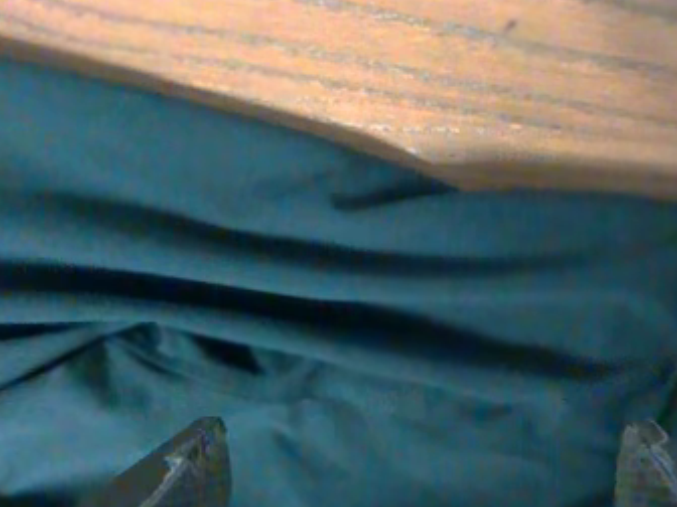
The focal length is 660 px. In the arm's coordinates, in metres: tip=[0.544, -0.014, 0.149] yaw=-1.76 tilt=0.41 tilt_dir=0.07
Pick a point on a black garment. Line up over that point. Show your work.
Black garment: pixel (89, 248)
Where the gripper would land: (471, 316)
Error right in the picture ~ -0.155 m
Error up in the picture ~ 0.022 m
Picture right, in the arm's axes = (cos(yaw), sin(yaw)) = (cos(-1.76), sin(-1.76)) = (-0.188, -0.982)
Picture up, in the arm's axes = (-sin(yaw), cos(yaw)) = (0.982, -0.188)
Move = error right * picture right + error up * picture up = -0.155 * (-0.188, -0.982) + 0.022 * (0.982, -0.188) = (0.051, 0.148) m
Goal = tip + move = (0.544, -0.014) + (0.051, 0.148) = (0.595, 0.134) m
Distance to move = sqrt(0.051**2 + 0.148**2) = 0.157 m
Lined up already (within 0.02 m)? 0.157 >= 0.02, so no
